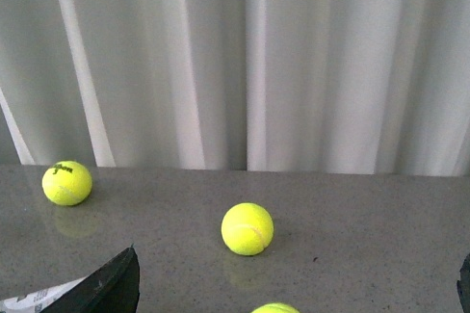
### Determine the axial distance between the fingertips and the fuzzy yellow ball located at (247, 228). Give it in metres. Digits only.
0.297

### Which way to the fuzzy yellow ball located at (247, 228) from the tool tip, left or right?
left

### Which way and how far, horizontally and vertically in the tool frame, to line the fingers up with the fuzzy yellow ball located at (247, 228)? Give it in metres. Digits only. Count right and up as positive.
-0.027, -0.222

